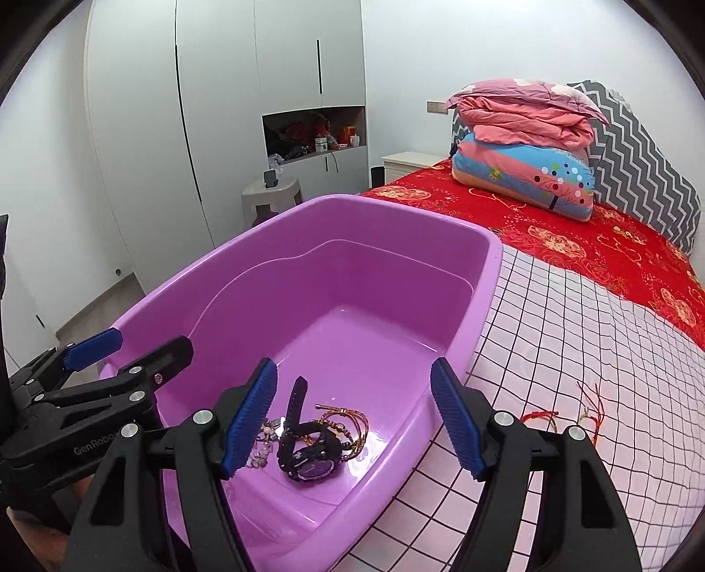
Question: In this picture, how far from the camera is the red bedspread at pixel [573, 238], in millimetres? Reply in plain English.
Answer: Measured from the camera, the red bedspread at pixel [573, 238] is 693 mm away.

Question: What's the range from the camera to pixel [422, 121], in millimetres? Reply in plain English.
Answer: Along the camera's viewing axis, pixel [422, 121] is 1733 mm out.

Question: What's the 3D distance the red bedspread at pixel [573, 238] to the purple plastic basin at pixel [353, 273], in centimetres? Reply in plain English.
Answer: The real-world distance between the red bedspread at pixel [573, 238] and the purple plastic basin at pixel [353, 273] is approximately 83.1 cm.

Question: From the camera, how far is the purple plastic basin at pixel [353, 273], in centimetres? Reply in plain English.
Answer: The distance from the camera to the purple plastic basin at pixel [353, 273] is 40.9 cm.

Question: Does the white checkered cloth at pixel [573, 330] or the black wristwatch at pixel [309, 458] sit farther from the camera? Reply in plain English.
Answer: Between the white checkered cloth at pixel [573, 330] and the black wristwatch at pixel [309, 458], the more distant from the lens is the white checkered cloth.

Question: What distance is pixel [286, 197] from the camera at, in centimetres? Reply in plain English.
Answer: The distance between the lens and pixel [286, 197] is 128.8 cm.

